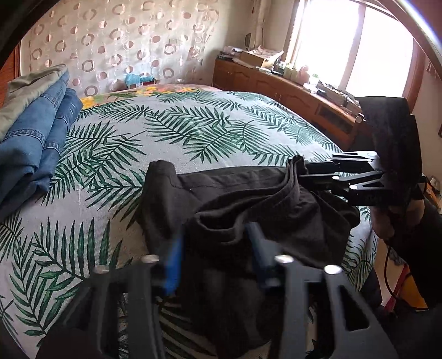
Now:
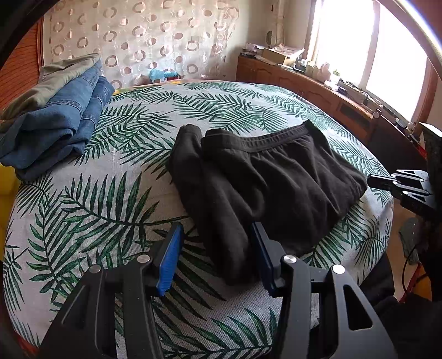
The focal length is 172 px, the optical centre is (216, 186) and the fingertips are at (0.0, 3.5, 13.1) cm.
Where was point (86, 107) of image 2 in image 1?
[48, 134]
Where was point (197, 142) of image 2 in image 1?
[169, 185]
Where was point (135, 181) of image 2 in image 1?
[104, 231]
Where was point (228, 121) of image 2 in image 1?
[204, 143]
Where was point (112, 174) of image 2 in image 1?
[79, 220]
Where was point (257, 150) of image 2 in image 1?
[238, 192]
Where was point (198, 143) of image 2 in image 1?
[171, 186]
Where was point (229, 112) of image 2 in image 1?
[205, 131]
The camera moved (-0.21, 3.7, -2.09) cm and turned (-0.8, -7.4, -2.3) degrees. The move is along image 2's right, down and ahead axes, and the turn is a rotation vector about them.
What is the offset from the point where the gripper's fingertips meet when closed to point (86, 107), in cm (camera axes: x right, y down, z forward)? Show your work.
Match in image 1: (48, 134)
Lens distortion: too large to triangulate
Depth ≈ 17.2 cm
Right of the camera ≈ -18.7 cm
Down from the camera ≈ -11.2 cm
From the fingertips = (right, down, depth) - fingertips = (-18.7, -11.2, 17.2) - (0.0, 3.5, 13.1) = (-18.7, -14.7, 4.1) cm
Would closing now pinch that exact spot? no
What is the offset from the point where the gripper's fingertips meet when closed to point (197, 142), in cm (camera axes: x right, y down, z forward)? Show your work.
Match in image 1: (169, 185)
Lens distortion: small
Corrected for the turn = (169, 185) rotated by (0.8, 7.4, 2.3) degrees = (192, 181)
Shift in y = 181 - 142 = 39 px
Pixels from centre = 181 - 186 = -5 px
Depth = (focal length * move down - pixels from centre * move ahead) / shift = (172 * 3.7 - (-5) * (-2.09)) / 39 = (636.4 - 10.45) / 39 = 625.95 / 39 = 16.1 cm
Right of the camera = (x - centre x) * depth / focal length = (197 - 216) * 16.1 / 172 = -1.8 cm
Down from the camera = (y - centre y) * depth / focal length = (142 - 186) * 16.1 / 172 = -4.1 cm
From the fingertips = (right, down, depth) - fingertips = (-1.8, -4.1, 16.1) - (0.0, 3.5, 13.1) = (-1.8, -7.6, 3.0) cm
Would closing now pinch that exact spot? no
